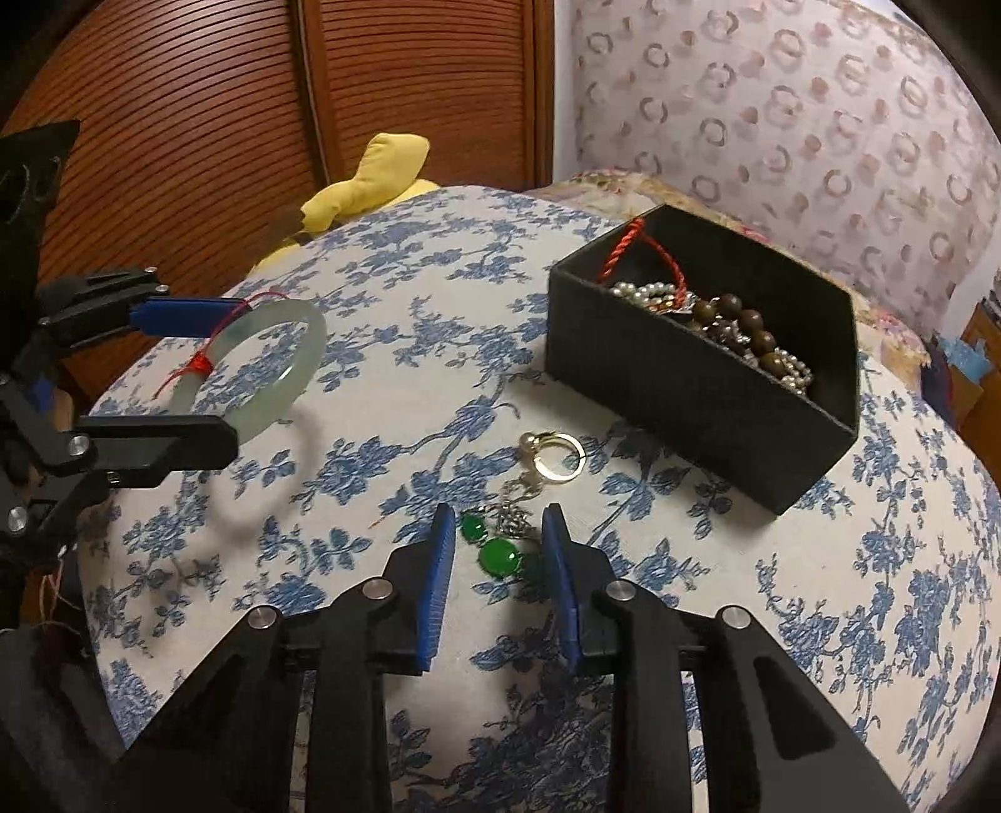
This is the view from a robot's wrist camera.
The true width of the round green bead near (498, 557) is 1.4 cm.
